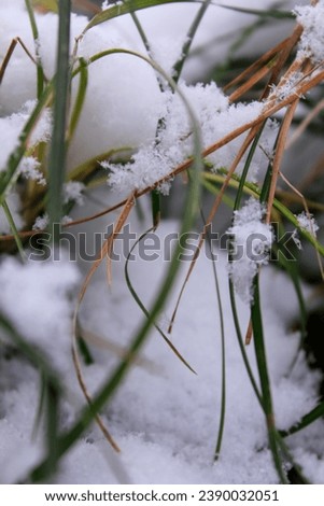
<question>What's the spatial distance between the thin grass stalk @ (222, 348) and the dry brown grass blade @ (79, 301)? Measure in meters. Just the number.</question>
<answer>0.043</answer>
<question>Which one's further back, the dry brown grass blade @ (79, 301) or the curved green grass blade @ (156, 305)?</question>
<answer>dry brown grass blade</answer>
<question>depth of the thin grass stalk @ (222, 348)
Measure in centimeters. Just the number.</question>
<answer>25.3</answer>
